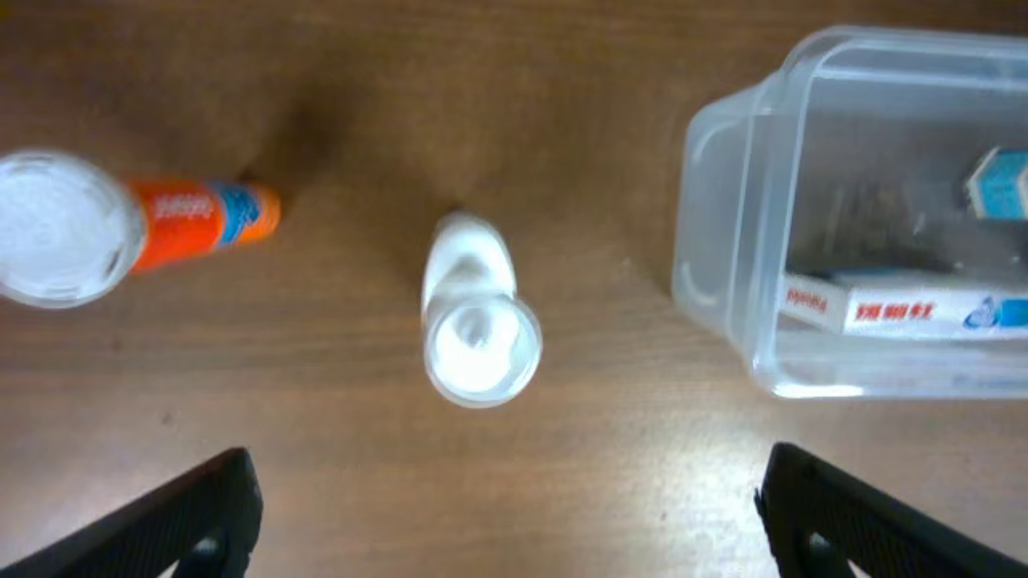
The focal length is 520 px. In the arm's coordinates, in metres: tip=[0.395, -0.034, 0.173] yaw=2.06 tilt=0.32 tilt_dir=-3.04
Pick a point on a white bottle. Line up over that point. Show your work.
White bottle: pixel (484, 334)
Going straight down, the gripper lands at: (490, 394)
Error right in the image ≈ -0.002 m
Error up in the image ≈ 0.016 m
Image right, in the arm's axes = (cos(yaw), sin(yaw)) = (cos(2.06), sin(2.06)) = (-0.470, 0.883)
Image up, in the arm's axes = (-sin(yaw), cos(yaw)) = (-0.883, -0.470)
Move = error right · image right + error up · image up = -0.002 · (-0.470, 0.883) + 0.016 · (-0.883, -0.470) = (-0.013, -0.009) m
Goal = tip + move = (0.395, -0.034) + (-0.013, -0.009) = (0.382, -0.043) m
Length of the move = √((-0.013)² + (-0.009)²) = 0.016 m
Lined up before moving (within 0.02 m)? 0.016 < 0.02, so yes
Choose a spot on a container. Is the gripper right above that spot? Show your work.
Container: pixel (887, 105)
Going straight down, the gripper lands at: (490, 394)
Error right in the image ≈ 0.232 m
Error up in the image ≈ 0.109 m
Image right, in the arm's axes = (cos(yaw), sin(yaw)) = (cos(2.06), sin(2.06)) = (-0.470, 0.883)
Image up, in the arm's axes = (-sin(yaw), cos(yaw)) = (-0.883, -0.470)
Move = error right · image right + error up · image up = 0.232 · (-0.470, 0.883) + 0.109 · (-0.883, -0.470) = (-0.205, 0.154) m
Goal = tip + move = (0.395, -0.034) + (-0.205, 0.154) = (0.190, 0.120) m
Length of the move = √((-0.205)² + 0.154²) = 0.256 m
Lined up (within 0.02 m)? 0.256 ≥ 0.02, so no
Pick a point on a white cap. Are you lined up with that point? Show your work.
White cap: pixel (69, 211)
Going straight down, the gripper lands at: (490, 394)
Error right in the image ≈ -0.097 m
Error up in the image ≈ 0.046 m
Image right, in the arm's axes = (cos(yaw), sin(yaw)) = (cos(2.06), sin(2.06)) = (-0.470, 0.883)
Image up, in the arm's axes = (-sin(yaw), cos(yaw)) = (-0.883, -0.470)
Move = error right · image right + error up · image up = -0.097 · (-0.470, 0.883) + 0.046 · (-0.883, -0.470) = (0.005, -0.107) m
Goal = tip + move = (0.395, -0.034) + (0.005, -0.107) = (0.400, -0.141) m
Length of the move = √(0.005² + (-0.107)²) = 0.107 m
Lined up (within 0.02 m)? 0.107 ≥ 0.02, so no
